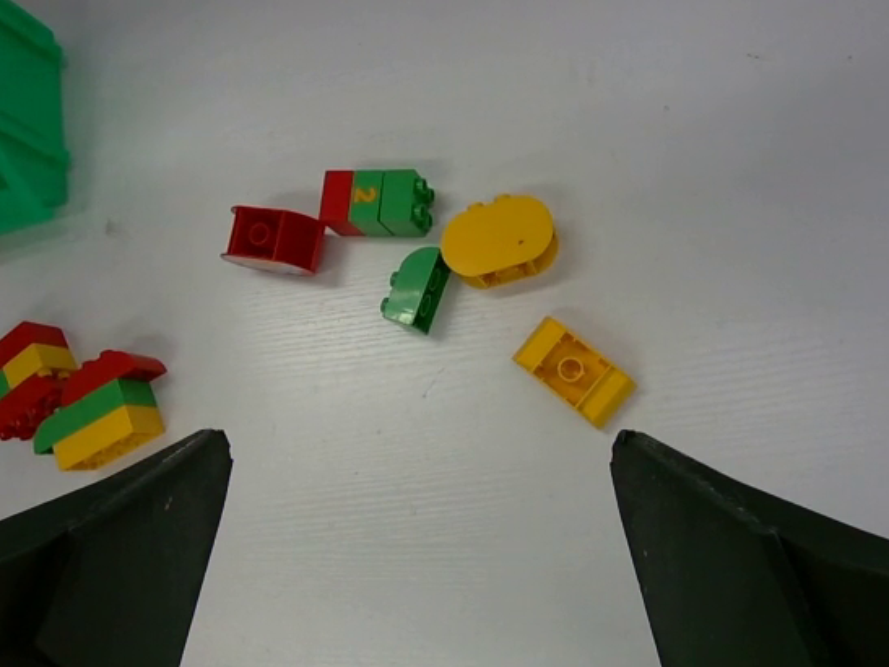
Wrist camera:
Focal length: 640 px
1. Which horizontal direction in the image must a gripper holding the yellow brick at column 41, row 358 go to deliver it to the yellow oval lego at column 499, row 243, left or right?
Right.
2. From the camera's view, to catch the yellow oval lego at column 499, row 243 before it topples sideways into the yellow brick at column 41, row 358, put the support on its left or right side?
Left.
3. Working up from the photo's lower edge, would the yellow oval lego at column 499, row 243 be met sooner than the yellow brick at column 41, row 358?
No.
